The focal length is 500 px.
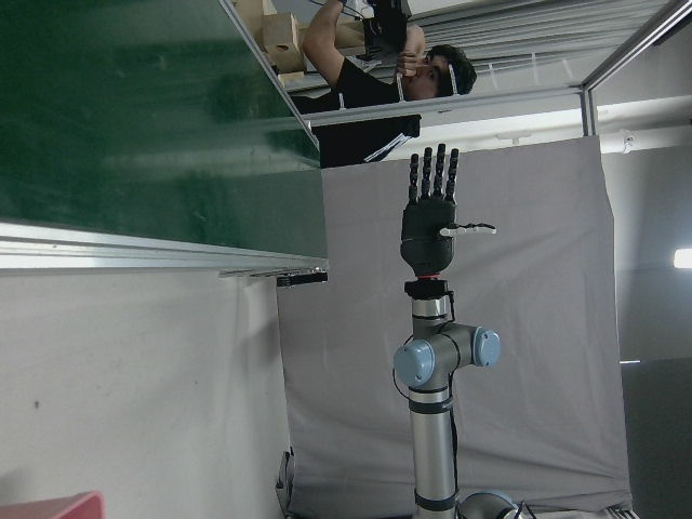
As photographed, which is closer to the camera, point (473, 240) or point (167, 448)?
point (167, 448)

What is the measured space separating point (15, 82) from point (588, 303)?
1.397 metres

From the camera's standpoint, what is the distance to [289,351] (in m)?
1.413

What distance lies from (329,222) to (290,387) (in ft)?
1.576

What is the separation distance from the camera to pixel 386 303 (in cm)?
137.4

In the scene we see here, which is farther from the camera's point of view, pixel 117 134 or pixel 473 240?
pixel 473 240

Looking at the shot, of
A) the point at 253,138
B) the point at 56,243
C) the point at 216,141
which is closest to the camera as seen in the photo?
the point at 56,243

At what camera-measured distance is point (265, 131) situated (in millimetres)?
652

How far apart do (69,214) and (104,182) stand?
37mm

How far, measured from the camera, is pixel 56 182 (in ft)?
0.753

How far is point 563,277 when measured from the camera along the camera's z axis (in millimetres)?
1349

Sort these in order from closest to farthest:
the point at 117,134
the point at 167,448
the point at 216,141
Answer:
the point at 117,134 < the point at 216,141 < the point at 167,448

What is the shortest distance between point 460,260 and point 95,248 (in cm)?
120.0

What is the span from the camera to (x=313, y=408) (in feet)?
4.613

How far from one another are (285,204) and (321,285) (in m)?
0.676

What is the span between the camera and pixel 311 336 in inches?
55.18

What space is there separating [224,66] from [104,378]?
379 millimetres

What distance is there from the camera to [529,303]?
4.452 feet

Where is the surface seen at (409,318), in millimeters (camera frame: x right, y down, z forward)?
(169, 163, 1366)

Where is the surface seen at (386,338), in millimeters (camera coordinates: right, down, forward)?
(107, 220, 1372)

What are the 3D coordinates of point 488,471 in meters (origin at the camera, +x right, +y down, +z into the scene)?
(0.380, 0.576, 1.350)

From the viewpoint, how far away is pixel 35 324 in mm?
480

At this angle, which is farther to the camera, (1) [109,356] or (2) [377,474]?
(2) [377,474]
